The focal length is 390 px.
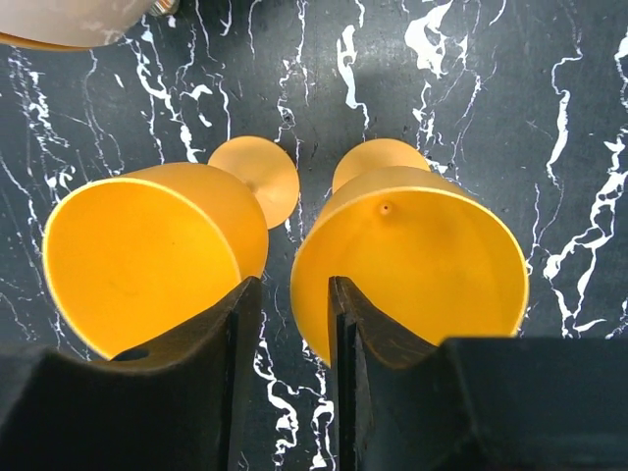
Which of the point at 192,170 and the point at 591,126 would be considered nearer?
the point at 192,170

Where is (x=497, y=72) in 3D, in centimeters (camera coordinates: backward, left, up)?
(-25.3, -12.1, 11.0)

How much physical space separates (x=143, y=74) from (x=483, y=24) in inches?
9.24

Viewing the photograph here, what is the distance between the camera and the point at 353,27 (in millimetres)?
253

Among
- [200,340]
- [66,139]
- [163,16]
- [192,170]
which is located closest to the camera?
[200,340]

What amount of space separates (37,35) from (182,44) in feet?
0.473

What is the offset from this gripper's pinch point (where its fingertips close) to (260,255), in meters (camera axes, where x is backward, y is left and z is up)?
(-0.026, 0.016, 0.009)

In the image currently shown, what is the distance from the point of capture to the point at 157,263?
0.207m

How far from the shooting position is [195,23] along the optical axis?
26.1cm

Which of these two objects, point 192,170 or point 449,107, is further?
point 449,107

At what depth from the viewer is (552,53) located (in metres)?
0.246

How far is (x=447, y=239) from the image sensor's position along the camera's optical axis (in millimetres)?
190

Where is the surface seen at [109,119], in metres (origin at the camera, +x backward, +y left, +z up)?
(-0.293, 0.157, 0.092)

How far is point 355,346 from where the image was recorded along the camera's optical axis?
86 millimetres

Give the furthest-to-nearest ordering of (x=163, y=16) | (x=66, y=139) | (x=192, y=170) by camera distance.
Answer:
(x=66, y=139), (x=163, y=16), (x=192, y=170)

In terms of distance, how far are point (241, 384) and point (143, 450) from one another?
6.0cm

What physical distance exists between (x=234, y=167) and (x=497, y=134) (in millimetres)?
191

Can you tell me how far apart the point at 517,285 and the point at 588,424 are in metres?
0.117

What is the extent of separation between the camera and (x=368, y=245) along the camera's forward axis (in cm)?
22.3

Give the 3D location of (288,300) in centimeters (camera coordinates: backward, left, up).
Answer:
(-33.5, 2.2, -5.3)

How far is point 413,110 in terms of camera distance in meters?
0.267

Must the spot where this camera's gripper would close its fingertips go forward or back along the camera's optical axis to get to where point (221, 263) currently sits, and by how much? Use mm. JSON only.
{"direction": "forward", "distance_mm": 73}

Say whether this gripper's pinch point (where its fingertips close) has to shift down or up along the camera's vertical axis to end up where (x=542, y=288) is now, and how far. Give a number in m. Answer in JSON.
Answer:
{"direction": "down", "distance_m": 0.023}

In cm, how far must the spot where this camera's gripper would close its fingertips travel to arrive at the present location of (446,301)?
7.5

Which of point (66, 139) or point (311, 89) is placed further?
point (66, 139)

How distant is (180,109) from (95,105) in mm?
67

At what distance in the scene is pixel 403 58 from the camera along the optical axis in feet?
0.840
